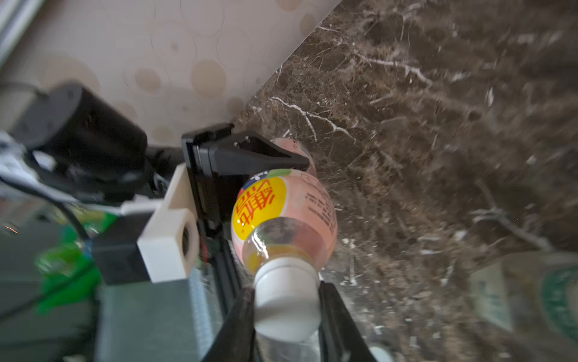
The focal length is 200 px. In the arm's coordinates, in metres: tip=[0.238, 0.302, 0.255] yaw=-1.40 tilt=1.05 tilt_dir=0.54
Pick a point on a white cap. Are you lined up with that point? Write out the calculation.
White cap: pixel (287, 309)
Spot straight below the gripper: (289, 295)
Gap right in the image ≈ 0.004 m
Gap up in the image ≈ -0.005 m
Image right, in the arm's axes = (cos(yaw), sin(yaw)) = (cos(-1.40), sin(-1.40)) = (0.170, -0.985)
Image up, in the arm's axes = (-sin(yaw), cos(yaw)) = (0.985, 0.170)
Move = gap right × image right + gap up × image up = 0.004 × (0.170, -0.985) + (-0.005) × (0.985, 0.170) = (-0.004, -0.005) m
New position = tip + move = (0.238, 0.302) + (-0.004, -0.005) = (0.234, 0.297) m
Length of the move = √((-0.004)² + (-0.005)²) = 0.006 m
Lined up (within 0.02 m)? 0.006 < 0.02, so yes
